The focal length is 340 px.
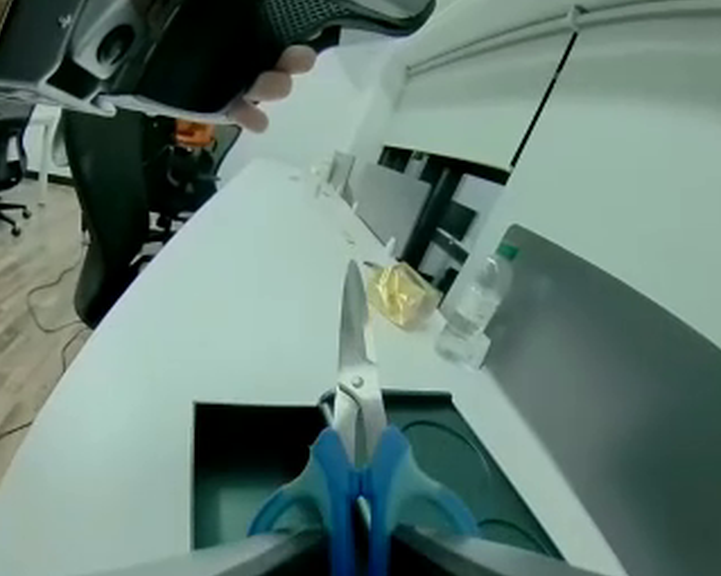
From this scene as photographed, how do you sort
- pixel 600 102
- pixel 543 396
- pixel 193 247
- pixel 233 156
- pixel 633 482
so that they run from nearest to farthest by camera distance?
pixel 633 482 < pixel 543 396 < pixel 193 247 < pixel 600 102 < pixel 233 156

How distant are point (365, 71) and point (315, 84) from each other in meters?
0.465

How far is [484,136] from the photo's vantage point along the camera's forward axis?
4.404 ft

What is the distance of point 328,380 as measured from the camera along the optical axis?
0.411 metres

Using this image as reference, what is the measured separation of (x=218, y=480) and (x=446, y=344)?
45.3 cm

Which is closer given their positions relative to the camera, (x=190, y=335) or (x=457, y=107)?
(x=190, y=335)

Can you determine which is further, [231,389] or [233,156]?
[233,156]

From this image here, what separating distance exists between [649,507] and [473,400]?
0.288 meters

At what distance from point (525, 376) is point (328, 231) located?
802mm

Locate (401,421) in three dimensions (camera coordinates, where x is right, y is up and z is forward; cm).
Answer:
(3.5, -11.3, 27.4)

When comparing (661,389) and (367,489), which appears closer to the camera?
(367,489)

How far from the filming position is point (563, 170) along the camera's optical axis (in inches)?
35.08

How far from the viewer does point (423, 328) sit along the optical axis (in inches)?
27.05

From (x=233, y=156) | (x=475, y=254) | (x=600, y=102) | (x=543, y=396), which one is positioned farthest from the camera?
(x=233, y=156)

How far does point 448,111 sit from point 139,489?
1961mm

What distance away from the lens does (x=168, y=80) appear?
0.442 ft

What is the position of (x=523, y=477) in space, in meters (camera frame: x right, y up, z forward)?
(0.210, -0.235, 0.361)

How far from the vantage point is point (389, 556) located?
0.269ft

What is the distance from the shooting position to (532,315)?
52.4 centimetres

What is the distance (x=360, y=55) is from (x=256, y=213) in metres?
2.792

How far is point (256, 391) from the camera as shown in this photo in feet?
1.133

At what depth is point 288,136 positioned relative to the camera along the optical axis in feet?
10.192

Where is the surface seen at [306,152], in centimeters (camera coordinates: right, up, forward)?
(-49.8, 126.7, 316.5)
